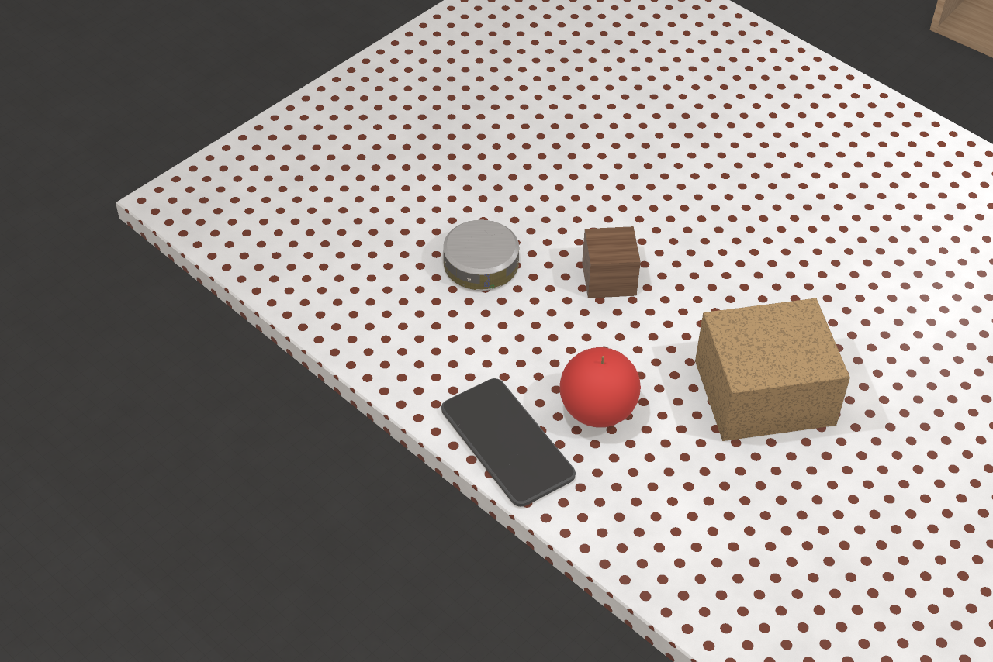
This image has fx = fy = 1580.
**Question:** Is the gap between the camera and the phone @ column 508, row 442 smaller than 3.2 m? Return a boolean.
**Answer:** true

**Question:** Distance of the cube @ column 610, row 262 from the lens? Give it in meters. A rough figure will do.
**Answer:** 1.7 m

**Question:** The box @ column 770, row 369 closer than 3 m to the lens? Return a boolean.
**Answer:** true

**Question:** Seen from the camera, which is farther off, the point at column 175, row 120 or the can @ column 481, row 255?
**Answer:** the point at column 175, row 120

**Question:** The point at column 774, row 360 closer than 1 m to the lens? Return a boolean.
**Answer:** false

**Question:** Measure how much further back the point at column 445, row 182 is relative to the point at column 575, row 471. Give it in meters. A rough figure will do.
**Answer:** 0.3 m

